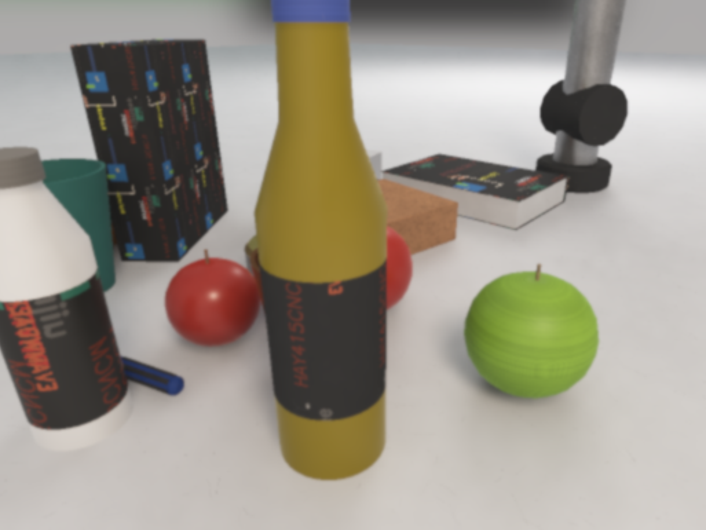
depth order the box located at (154, 142) vs the bottle located at (44, 303) - farther: the box
more remote of the book located at (485, 187) and the point at (319, 185): the book located at (485, 187)
depth order the point at (216, 218) vs the point at (108, 174) - farther: the point at (216, 218)
